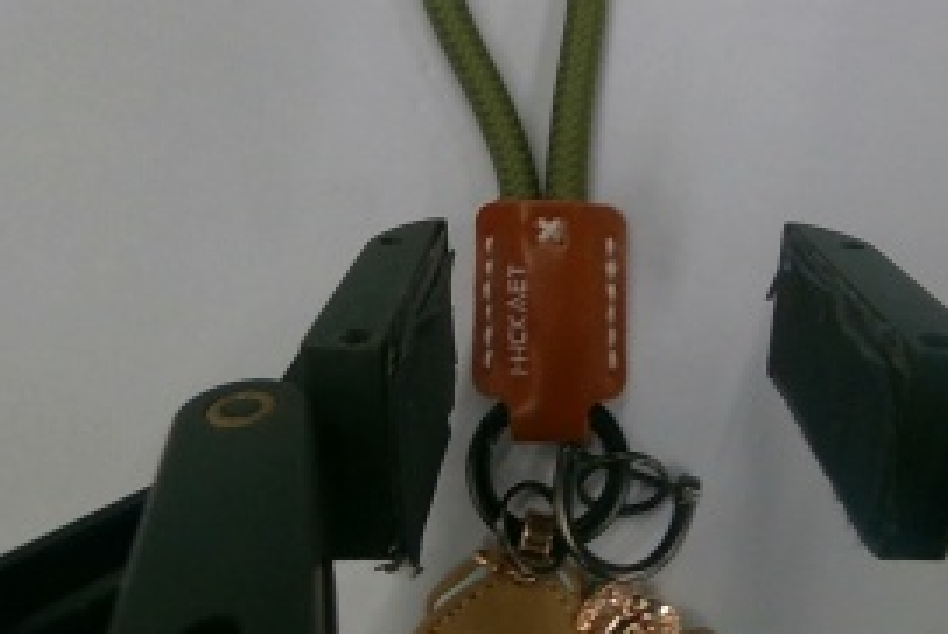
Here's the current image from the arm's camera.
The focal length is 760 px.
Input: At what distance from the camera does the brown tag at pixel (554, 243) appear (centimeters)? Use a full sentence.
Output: Seen from the camera, the brown tag at pixel (554, 243) lies at a depth of 12.3 centimeters.
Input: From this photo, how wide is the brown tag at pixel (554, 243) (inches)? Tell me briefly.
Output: The brown tag at pixel (554, 243) is roughly 1.0 inches across.
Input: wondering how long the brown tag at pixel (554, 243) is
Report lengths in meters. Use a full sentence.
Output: Based on the photo, the length of the brown tag at pixel (554, 243) is estimated at 0.039 meters.
